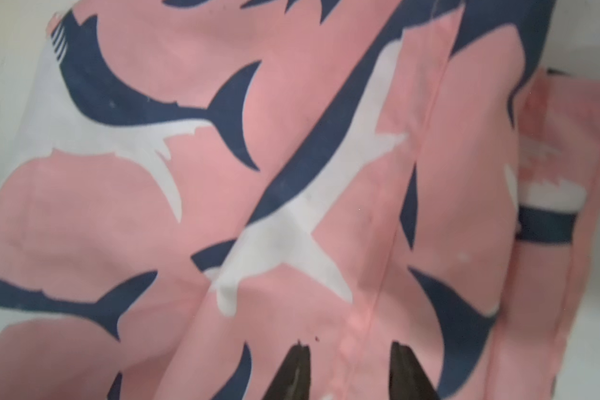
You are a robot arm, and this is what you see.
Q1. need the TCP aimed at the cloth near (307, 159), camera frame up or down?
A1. up

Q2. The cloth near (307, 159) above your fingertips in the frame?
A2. yes

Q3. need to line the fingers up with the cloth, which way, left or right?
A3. left

